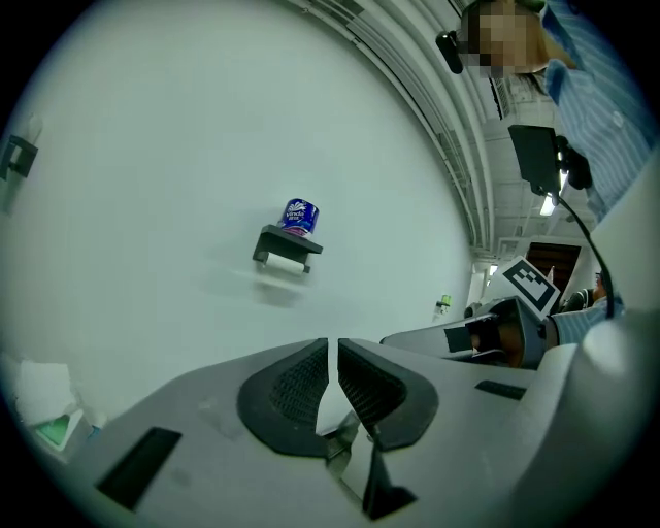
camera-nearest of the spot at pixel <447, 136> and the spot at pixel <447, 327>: the spot at pixel <447, 327>
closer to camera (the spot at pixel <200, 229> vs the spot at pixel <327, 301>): the spot at pixel <200, 229>
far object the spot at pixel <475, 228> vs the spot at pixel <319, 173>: the spot at pixel <475, 228>
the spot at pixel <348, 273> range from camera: 0.645 meters
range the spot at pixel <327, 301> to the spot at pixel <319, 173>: 0.486 meters
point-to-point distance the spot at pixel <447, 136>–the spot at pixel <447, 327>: 1.926 meters
